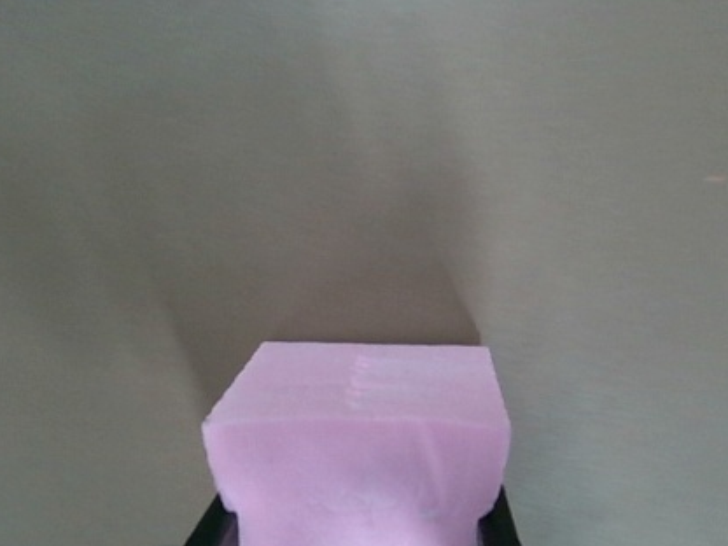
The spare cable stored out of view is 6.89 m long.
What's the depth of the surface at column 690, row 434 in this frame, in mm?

~195 mm

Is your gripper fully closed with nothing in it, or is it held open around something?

Held open around something

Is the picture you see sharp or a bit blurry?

A bit blurry

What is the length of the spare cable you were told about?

6.89 m

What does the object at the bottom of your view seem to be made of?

It seems to be made of a soft, foam-like material.

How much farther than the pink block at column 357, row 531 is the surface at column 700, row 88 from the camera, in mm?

~37 mm

